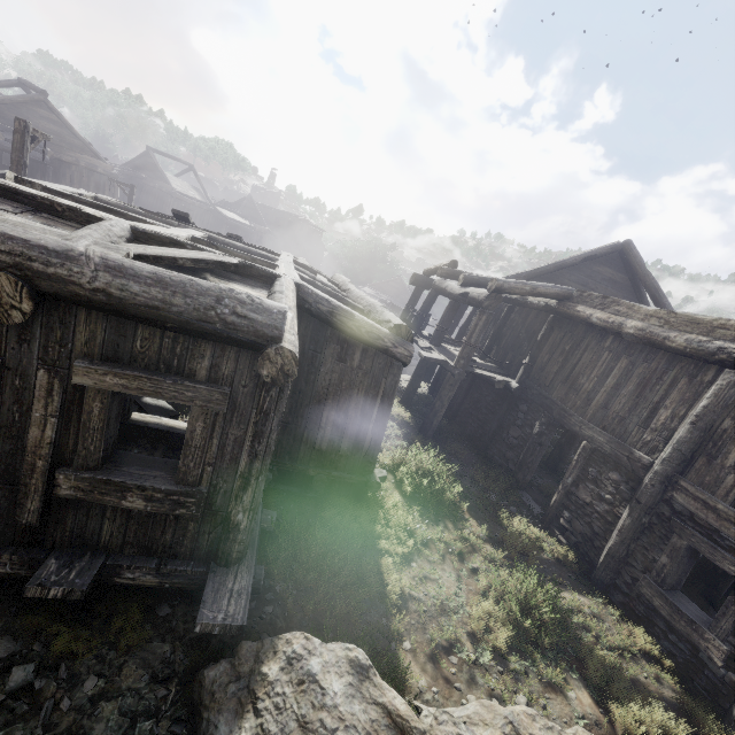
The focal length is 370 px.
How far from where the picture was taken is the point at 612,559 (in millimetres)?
7055

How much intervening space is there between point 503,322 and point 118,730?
42.3 feet

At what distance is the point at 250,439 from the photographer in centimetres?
389

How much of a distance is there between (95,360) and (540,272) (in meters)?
15.4

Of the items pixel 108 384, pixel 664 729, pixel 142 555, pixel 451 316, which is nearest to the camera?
pixel 108 384

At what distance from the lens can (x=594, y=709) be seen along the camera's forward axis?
15.7ft

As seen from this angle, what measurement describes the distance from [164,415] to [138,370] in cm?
365

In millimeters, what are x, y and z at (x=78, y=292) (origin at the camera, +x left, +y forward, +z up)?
(2450, 3117, 638)

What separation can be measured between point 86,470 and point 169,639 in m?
1.99

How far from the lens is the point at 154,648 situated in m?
3.74

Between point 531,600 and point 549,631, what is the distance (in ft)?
1.46

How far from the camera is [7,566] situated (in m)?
3.61

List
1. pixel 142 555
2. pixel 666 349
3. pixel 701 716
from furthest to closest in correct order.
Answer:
pixel 666 349 → pixel 701 716 → pixel 142 555

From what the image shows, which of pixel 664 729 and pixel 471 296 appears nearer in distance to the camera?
pixel 664 729

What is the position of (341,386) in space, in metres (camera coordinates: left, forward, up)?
(0.46, 6.48, -0.33)

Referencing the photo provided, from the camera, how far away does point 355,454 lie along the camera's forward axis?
6.94 m

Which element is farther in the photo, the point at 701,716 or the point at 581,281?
the point at 581,281

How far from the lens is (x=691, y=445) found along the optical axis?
6.48 m

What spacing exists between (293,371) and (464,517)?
605cm

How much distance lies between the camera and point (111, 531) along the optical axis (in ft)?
12.7

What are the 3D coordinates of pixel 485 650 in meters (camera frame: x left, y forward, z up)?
(-1.60, 5.00, -3.85)

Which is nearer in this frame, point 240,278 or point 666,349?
point 240,278

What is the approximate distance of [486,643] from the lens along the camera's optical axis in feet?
16.9
